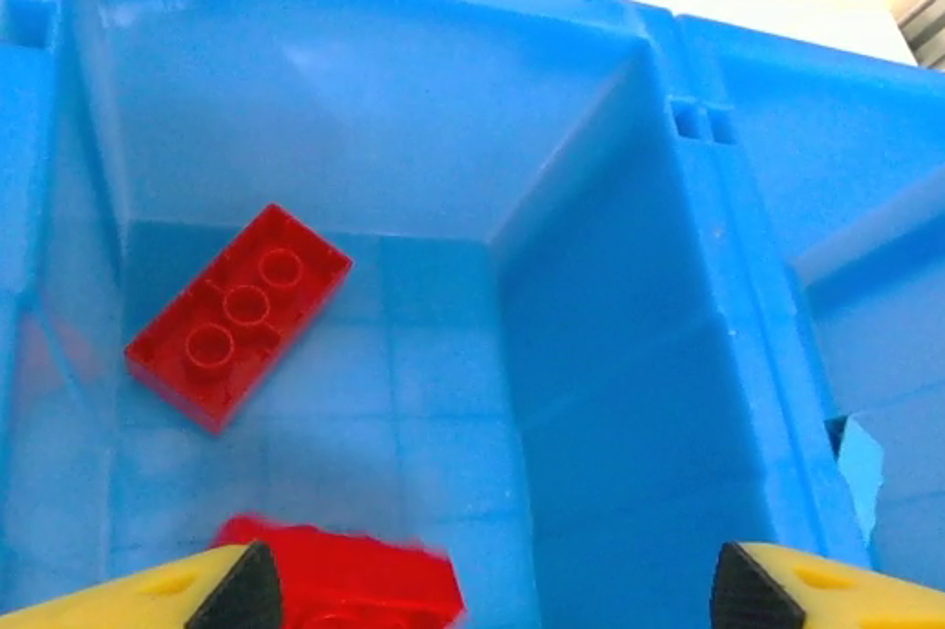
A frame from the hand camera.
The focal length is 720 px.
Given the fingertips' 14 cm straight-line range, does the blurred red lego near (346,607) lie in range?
Yep
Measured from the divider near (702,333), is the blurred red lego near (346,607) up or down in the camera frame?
Down
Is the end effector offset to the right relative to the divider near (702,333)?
Nope
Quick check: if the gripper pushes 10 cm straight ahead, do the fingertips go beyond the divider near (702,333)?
Yep
